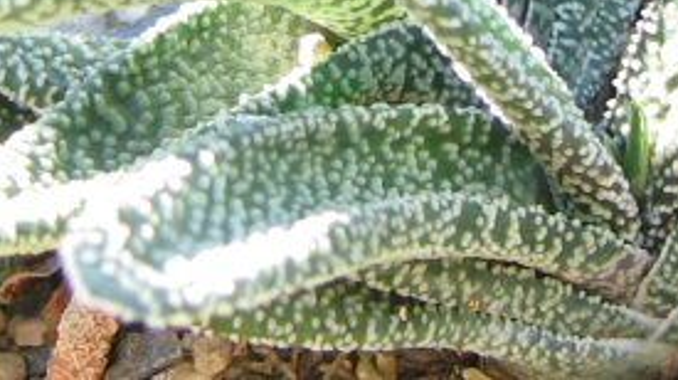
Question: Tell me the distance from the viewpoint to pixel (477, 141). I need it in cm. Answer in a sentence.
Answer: Measured from the camera, pixel (477, 141) is 49.1 centimeters away.

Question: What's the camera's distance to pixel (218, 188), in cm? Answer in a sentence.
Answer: From where the picture was taken, pixel (218, 188) is about 44.0 centimeters away.

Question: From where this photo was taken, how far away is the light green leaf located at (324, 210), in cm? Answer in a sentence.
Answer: From where the picture was taken, the light green leaf located at (324, 210) is about 45.1 centimeters away.

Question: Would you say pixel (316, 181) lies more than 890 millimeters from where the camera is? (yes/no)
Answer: no

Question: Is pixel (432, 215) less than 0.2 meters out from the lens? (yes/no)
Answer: no

